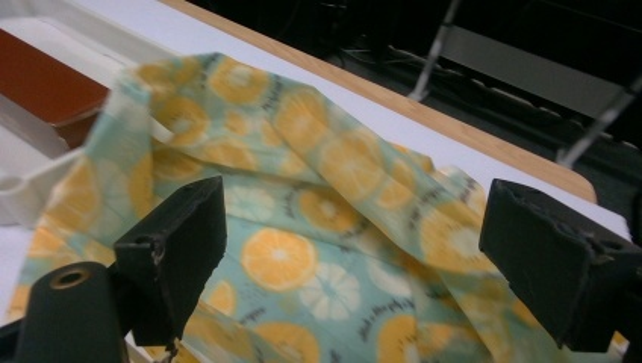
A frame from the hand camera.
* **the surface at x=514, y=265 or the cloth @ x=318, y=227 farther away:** The cloth @ x=318, y=227.
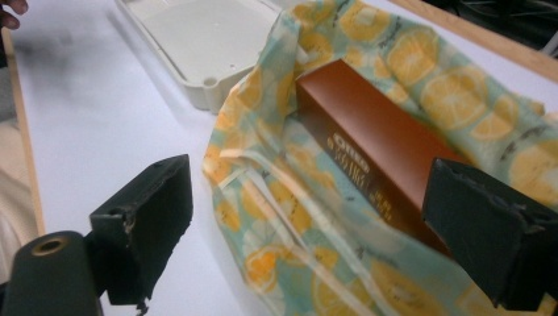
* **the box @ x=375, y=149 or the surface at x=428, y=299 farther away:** The box @ x=375, y=149.
